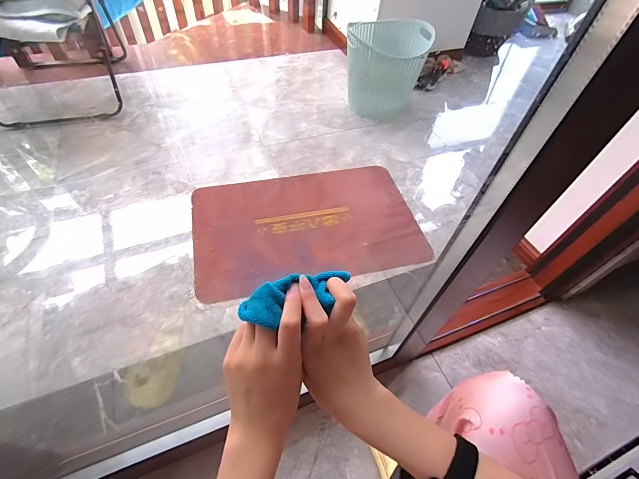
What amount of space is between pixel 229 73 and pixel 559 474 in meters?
2.065

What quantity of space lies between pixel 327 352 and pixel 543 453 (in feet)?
0.758

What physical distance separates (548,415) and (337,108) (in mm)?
1565

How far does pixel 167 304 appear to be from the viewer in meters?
0.983

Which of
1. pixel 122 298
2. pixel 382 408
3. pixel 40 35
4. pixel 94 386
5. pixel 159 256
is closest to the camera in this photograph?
pixel 382 408

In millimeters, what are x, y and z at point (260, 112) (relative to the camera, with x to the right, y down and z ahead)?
(-284, -610, 1603)

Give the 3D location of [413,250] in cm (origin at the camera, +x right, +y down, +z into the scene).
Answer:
(32.3, 3.8, 114.3)

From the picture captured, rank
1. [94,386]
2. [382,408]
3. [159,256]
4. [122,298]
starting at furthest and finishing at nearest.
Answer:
[159,256], [122,298], [94,386], [382,408]

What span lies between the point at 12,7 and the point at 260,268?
4.179ft

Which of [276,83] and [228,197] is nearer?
[228,197]

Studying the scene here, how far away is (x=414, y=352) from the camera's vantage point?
36.35 inches

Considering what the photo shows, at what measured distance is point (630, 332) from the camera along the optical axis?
3.281 ft

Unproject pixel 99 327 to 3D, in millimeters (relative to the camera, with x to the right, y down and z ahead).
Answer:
(-611, 245, 930)

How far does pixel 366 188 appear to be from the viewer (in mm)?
1314

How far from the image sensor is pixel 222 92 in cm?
163.7

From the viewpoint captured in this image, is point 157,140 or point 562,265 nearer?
point 562,265

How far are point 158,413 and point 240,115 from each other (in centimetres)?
123.8

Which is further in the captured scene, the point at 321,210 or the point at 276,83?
the point at 276,83

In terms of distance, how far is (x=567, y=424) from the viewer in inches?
33.04

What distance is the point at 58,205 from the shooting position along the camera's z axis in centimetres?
119.3

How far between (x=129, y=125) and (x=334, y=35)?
1360 mm

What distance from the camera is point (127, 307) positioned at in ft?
3.185

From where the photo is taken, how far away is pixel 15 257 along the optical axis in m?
1.051
